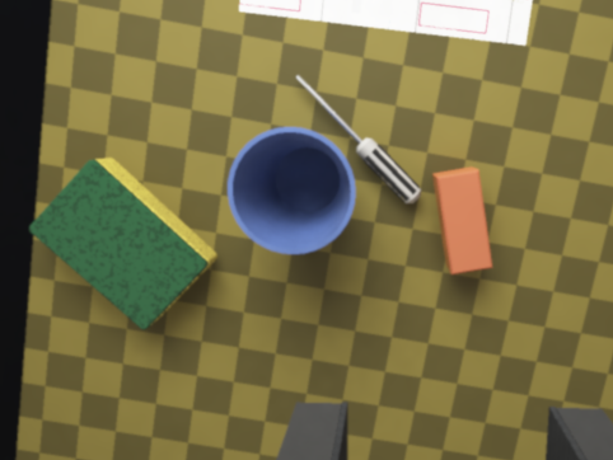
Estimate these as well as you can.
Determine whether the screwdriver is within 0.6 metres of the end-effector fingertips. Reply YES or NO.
YES

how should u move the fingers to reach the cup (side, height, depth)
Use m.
left 0.087 metres; up 0.017 metres; forward 0.330 metres

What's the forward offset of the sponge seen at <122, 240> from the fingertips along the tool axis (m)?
around 0.298 metres

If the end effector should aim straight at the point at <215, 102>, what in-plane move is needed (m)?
left 0.142 metres; up 0.082 metres

